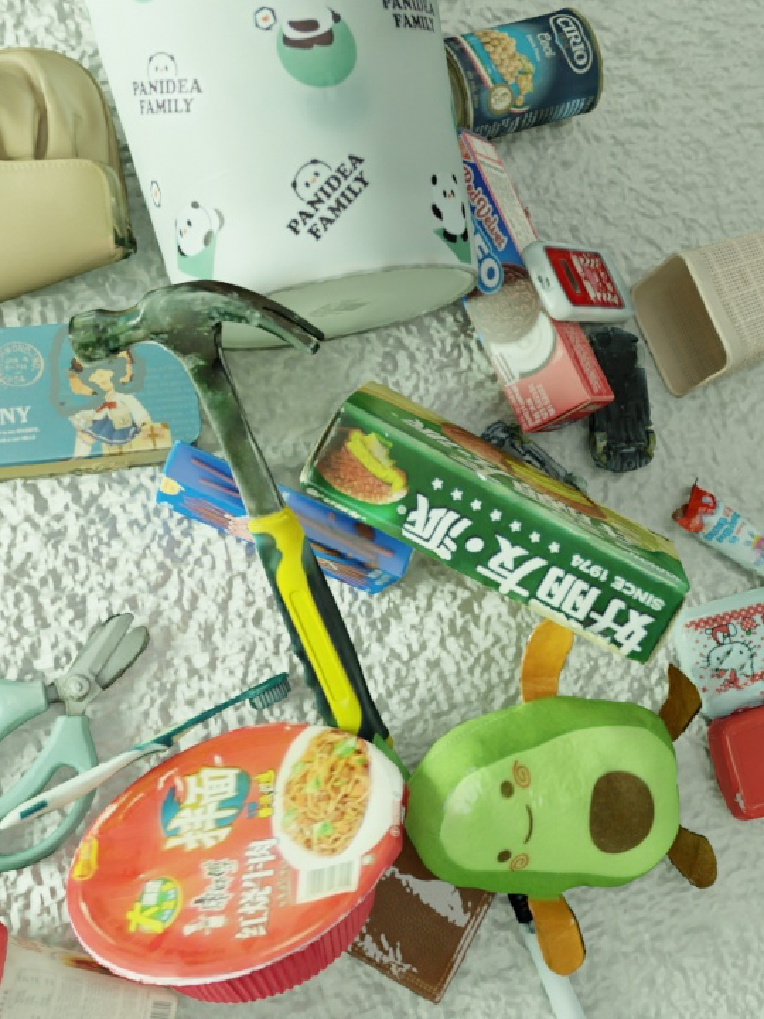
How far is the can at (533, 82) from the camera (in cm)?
93.0
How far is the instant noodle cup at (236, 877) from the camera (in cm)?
73.9
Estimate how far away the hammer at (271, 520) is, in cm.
75.5
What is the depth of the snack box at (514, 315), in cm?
89.3
